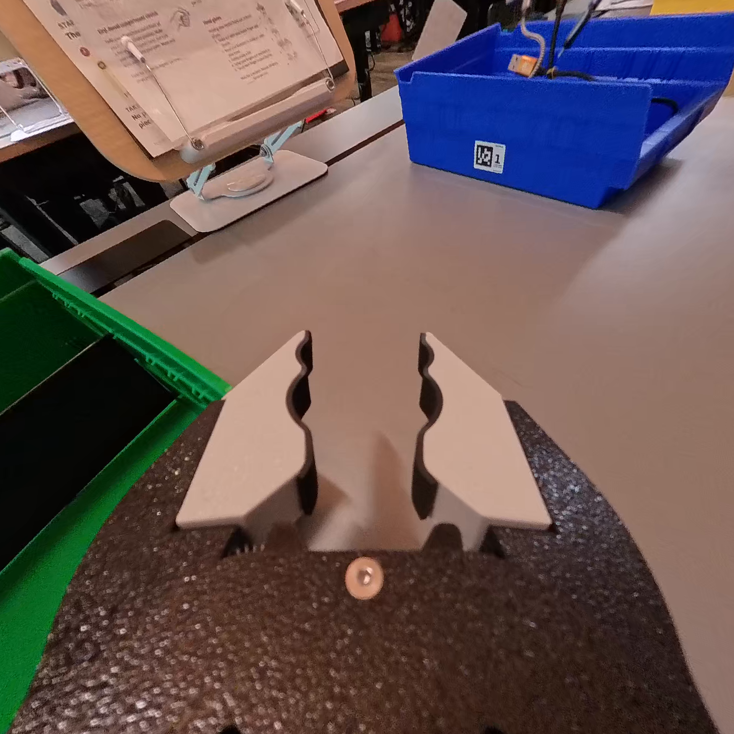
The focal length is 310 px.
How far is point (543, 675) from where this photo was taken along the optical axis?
0.133ft

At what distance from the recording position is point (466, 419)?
0.087 m

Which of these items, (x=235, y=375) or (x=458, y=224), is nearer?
(x=235, y=375)

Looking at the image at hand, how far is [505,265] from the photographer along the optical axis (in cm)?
29.4

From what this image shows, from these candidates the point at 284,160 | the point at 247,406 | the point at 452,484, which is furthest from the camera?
the point at 284,160

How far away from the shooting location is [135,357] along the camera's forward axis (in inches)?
8.10

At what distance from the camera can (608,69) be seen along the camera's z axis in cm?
38.2

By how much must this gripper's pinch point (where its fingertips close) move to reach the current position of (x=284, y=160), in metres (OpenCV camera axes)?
(-0.141, -0.338, 0.373)

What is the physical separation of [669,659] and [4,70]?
183.1cm

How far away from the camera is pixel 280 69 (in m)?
0.356

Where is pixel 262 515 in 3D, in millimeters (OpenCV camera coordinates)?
(-22, 31, 64)

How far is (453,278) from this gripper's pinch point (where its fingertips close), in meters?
0.179

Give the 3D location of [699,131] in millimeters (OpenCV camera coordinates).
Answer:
(411, -291, 380)

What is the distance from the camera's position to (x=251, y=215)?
0.436 meters

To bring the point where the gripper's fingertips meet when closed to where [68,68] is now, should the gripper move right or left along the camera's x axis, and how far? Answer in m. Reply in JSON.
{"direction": "left", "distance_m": 0.260}

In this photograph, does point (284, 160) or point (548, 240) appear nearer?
point (548, 240)

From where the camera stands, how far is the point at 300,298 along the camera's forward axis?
0.313 metres

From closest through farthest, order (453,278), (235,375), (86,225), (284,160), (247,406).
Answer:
(247,406) < (235,375) < (453,278) < (284,160) < (86,225)

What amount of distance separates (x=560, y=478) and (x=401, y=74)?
50.0 cm

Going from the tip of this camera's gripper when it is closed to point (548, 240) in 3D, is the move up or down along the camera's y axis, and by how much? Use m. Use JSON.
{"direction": "up", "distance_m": 0.111}

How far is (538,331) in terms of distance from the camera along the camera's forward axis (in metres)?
0.243

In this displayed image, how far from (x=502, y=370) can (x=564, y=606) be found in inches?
7.78

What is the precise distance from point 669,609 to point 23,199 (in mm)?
952

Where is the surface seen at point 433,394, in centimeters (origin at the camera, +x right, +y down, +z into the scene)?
(2.2, 0.9, 10.1)

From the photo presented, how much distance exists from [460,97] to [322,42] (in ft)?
0.639

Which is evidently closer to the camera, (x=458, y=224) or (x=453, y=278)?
(x=453, y=278)
